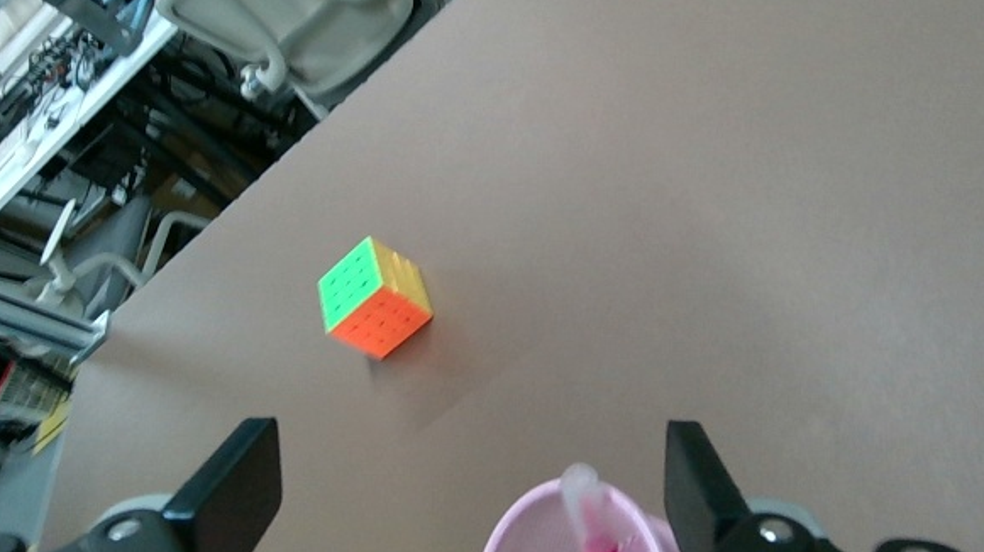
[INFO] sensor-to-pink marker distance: 0.266 meters.
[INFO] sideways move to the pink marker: Right by 0.040 meters.
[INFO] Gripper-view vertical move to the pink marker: Down.
